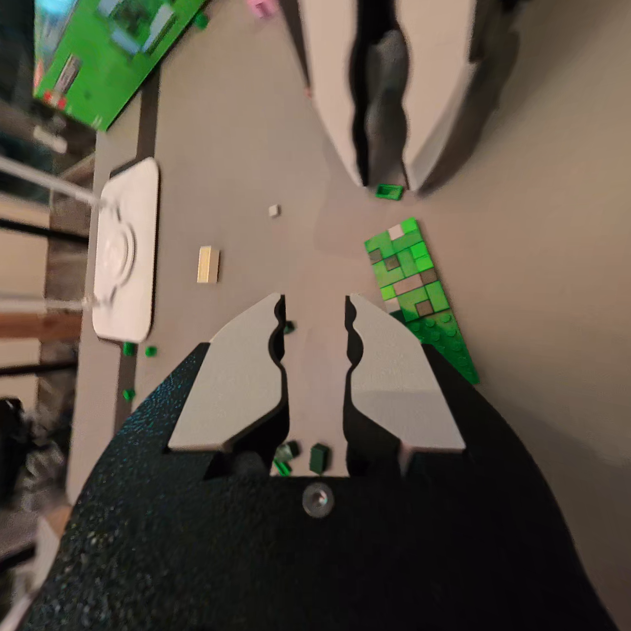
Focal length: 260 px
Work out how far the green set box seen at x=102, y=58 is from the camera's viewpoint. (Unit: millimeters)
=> 309 mm or so.
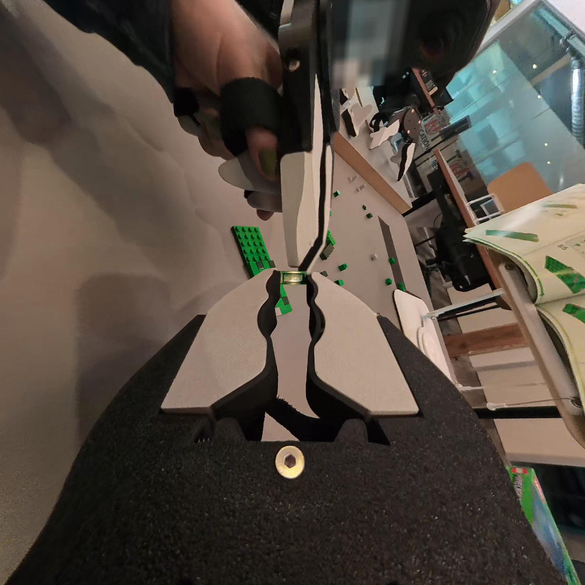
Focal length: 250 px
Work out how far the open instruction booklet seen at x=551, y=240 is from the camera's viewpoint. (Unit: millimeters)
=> 332 mm or so.
